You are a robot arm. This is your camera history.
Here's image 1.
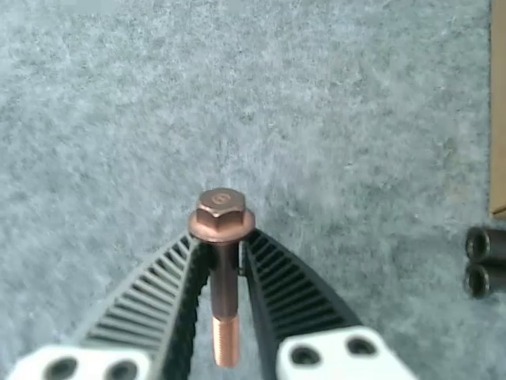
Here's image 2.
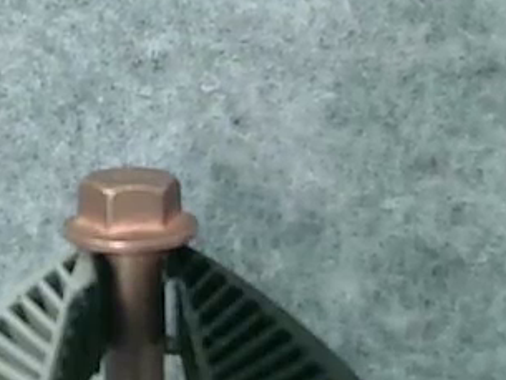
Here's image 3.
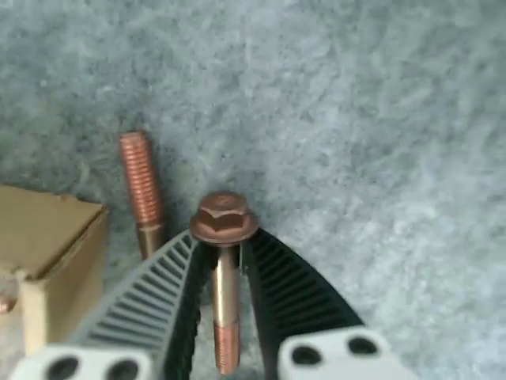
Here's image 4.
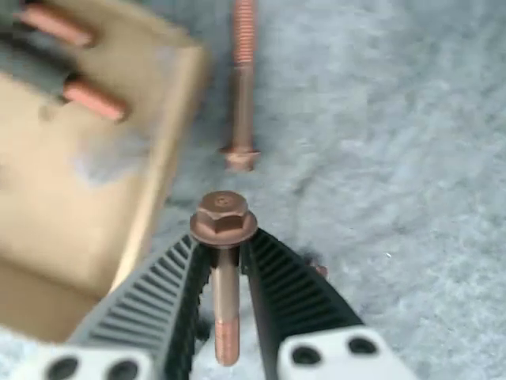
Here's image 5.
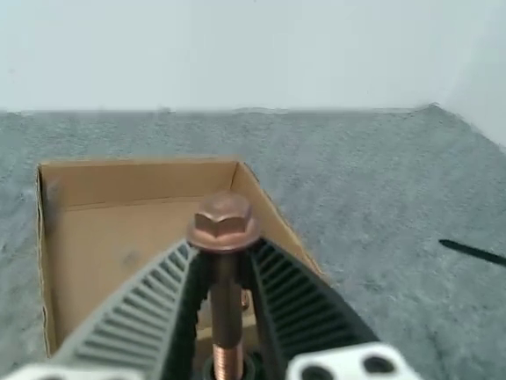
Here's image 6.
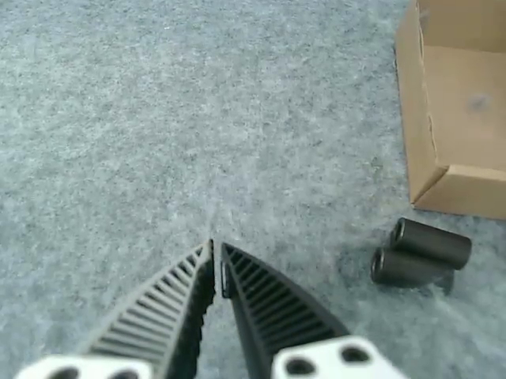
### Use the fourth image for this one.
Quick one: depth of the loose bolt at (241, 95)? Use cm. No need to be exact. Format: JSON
{"estimate_cm": 15}

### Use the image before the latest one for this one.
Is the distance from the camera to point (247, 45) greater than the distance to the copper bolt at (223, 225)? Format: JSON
{"estimate": true}

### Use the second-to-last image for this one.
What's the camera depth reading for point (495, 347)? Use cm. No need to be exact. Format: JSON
{"estimate_cm": 32}

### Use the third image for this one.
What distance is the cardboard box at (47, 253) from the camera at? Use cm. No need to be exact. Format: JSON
{"estimate_cm": 9}

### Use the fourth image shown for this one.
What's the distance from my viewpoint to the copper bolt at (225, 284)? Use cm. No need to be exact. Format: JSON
{"estimate_cm": 12}

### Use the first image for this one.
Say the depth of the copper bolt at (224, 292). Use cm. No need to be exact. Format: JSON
{"estimate_cm": 13}

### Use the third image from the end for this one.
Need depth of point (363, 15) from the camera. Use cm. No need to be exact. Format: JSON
{"estimate_cm": 14}

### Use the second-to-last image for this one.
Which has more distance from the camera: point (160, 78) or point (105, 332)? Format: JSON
{"estimate": "point (160, 78)"}

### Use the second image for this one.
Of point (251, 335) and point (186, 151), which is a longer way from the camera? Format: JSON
{"estimate": "point (186, 151)"}

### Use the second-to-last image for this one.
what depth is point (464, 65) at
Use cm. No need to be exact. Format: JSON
{"estimate_cm": 69}

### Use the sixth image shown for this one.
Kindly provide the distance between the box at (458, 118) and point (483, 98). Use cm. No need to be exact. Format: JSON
{"estimate_cm": 3}

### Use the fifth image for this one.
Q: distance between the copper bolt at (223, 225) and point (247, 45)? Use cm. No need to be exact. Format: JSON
{"estimate_cm": 47}

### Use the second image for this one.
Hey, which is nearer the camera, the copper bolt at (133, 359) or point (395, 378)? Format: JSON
{"estimate": "copper bolt at (133, 359)"}

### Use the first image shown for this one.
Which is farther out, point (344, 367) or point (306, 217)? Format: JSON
{"estimate": "point (306, 217)"}

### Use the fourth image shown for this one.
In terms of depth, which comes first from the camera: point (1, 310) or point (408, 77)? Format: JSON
{"estimate": "point (408, 77)"}

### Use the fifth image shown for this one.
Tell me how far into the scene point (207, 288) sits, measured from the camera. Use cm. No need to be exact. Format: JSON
{"estimate_cm": 12}

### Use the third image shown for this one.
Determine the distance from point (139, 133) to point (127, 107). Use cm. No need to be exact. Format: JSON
{"estimate_cm": 1}

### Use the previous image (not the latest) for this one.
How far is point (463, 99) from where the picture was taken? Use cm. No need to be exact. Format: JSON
{"estimate_cm": 71}

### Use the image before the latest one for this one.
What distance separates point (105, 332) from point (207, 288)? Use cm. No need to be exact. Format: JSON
{"estimate_cm": 4}

